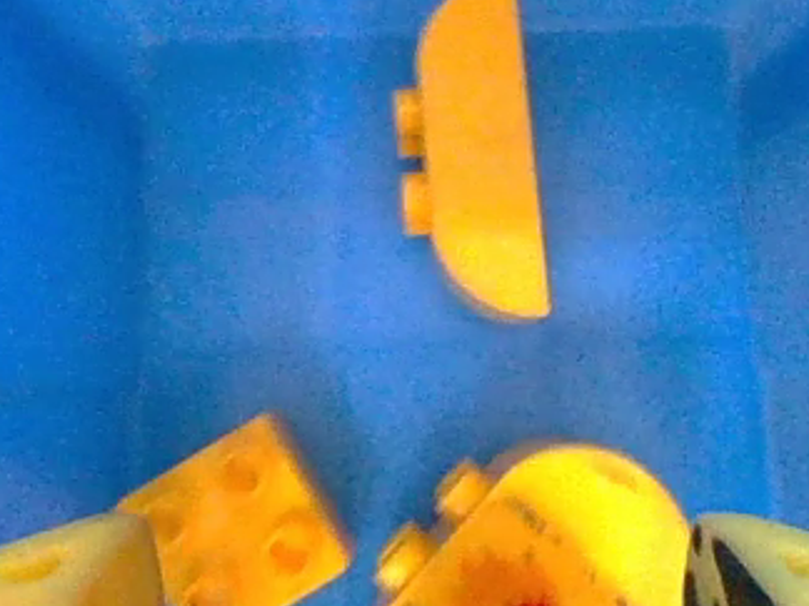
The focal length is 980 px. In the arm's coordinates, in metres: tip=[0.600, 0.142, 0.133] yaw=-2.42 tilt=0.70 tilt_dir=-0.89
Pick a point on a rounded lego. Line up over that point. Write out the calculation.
Rounded lego: at (545, 554)
Where the gripper would land: (404, 501)
Offset right in the picture ≈ 0.022 m
Offset up in the picture ≈ -0.008 m
Picture right, in the arm's axes = (cos(yaw), sin(yaw)) = (cos(-2.42), sin(-2.42)) = (-0.751, -0.661)
Picture up, in the arm's axes = (-sin(yaw), cos(yaw)) = (0.661, -0.751)
Move = offset right × picture right + offset up × picture up = 0.022 × (-0.751, -0.661) + (-0.008) × (0.661, -0.751) = (-0.022, -0.009) m
Goal = tip + move = (0.600, 0.142) + (-0.022, -0.009) = (0.578, 0.133) m
Length of the move = √((-0.022)² + (-0.009)²) = 0.024 m
Lined up before the move (within 0.02 m)? 0.024 ≥ 0.02, so no
